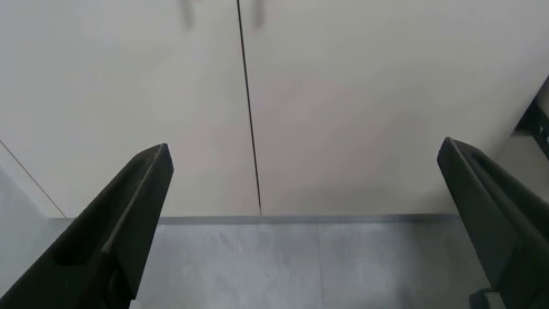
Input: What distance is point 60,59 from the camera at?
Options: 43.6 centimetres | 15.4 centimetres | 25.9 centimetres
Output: 43.6 centimetres
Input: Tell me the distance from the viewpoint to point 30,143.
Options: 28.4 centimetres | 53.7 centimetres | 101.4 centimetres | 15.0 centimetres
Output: 53.7 centimetres
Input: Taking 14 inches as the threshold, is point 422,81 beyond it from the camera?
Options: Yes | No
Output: Yes
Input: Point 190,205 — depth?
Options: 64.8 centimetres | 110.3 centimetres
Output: 64.8 centimetres
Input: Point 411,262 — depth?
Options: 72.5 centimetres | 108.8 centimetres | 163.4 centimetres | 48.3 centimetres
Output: 72.5 centimetres
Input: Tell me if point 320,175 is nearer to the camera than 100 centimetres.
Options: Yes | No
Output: Yes
